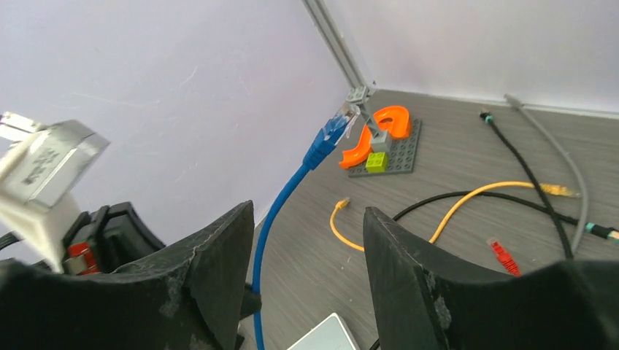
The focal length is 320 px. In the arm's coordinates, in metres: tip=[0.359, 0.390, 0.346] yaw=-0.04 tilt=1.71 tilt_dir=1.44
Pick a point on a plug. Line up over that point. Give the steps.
Plug: pixel (332, 135)
Where the gripper would land: below the picture
Gap right in the picture ≈ 0.019 m
Gap up in the picture ≈ 0.046 m
Picture right, in the arm's axes = (cos(yaw), sin(yaw)) = (cos(-0.04), sin(-0.04)) = (0.999, -0.040)
Picture up, in the arm's axes = (-sin(yaw), cos(yaw)) = (0.040, 0.999)
Move = gap right * picture right + gap up * picture up = 0.019 * (0.999, -0.040) + 0.046 * (0.040, 0.999) = (0.021, 0.045) m
New position = tip + move = (0.359, 0.390) + (0.021, 0.045) = (0.380, 0.435) m
Distance to move = sqrt(0.021^2 + 0.045^2) = 0.050 m
Lined up to begin with (within 0.02 m)? 0.050 >= 0.02, so no
